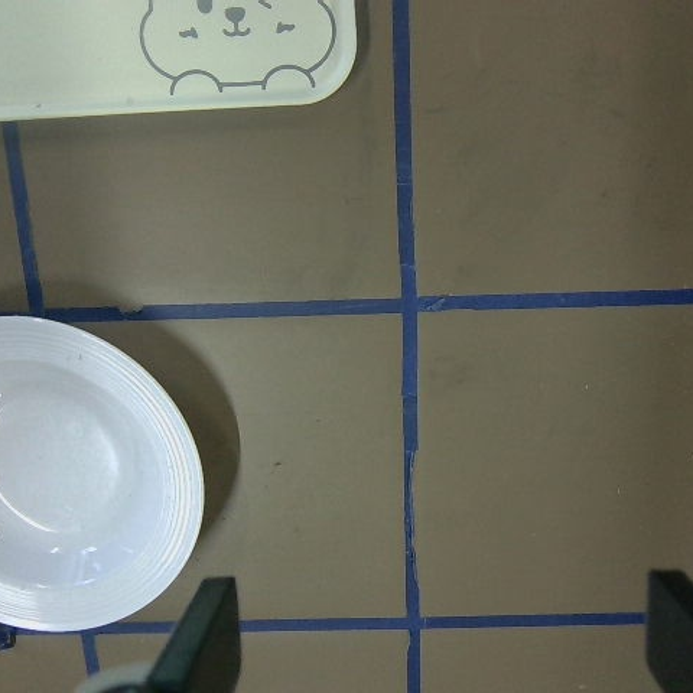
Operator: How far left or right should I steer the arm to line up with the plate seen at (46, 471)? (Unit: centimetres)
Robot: left: 24.9 centimetres
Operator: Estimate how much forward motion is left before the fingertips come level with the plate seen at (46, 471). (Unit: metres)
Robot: 0.297 metres
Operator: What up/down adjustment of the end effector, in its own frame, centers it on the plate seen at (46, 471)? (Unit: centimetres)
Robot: down: 5.6 centimetres
